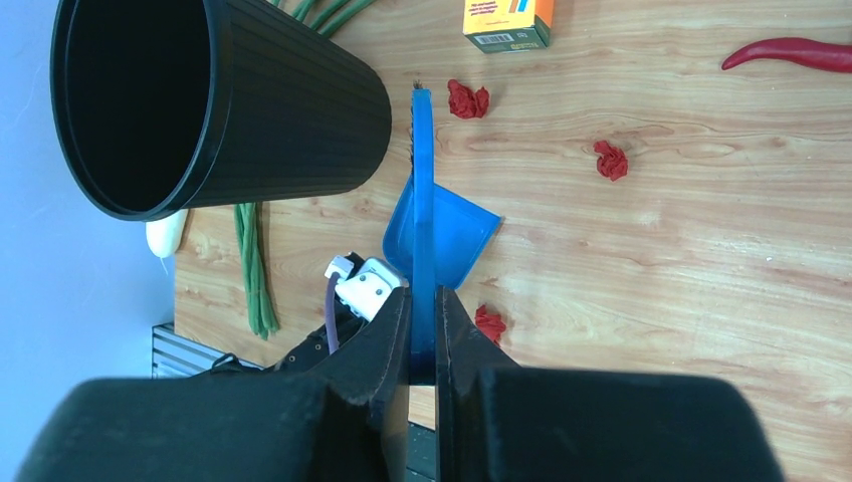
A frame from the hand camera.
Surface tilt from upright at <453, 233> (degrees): 87°
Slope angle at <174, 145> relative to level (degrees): 87°
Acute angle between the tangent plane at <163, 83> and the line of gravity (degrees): 5°
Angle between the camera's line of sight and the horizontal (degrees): 62°
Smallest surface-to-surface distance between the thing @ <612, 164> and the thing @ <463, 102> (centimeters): 11.8 cm
